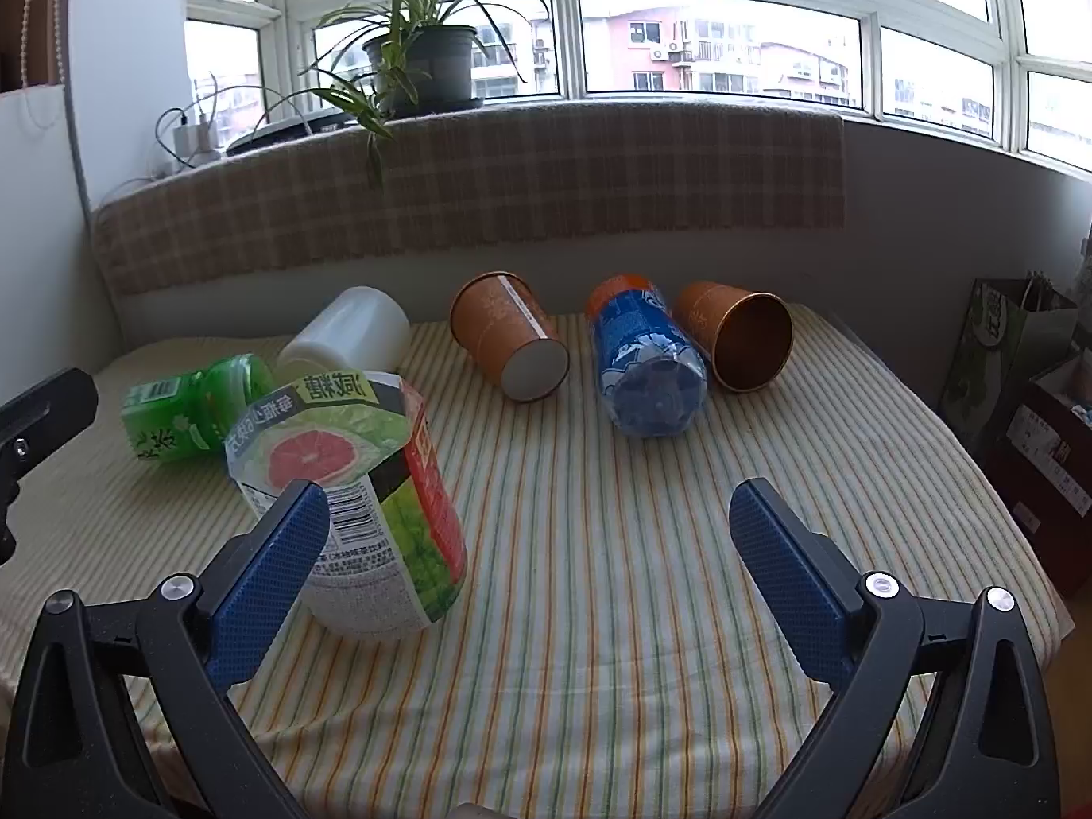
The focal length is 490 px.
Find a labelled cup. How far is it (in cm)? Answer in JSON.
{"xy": [501, 324], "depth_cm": 33.4}
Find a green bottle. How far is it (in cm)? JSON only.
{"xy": [179, 417], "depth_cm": 26.9}
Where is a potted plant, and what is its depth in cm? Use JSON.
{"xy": [421, 55], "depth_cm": 51.2}
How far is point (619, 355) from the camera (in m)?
0.283
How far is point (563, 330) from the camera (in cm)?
43.9
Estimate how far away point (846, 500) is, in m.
0.225
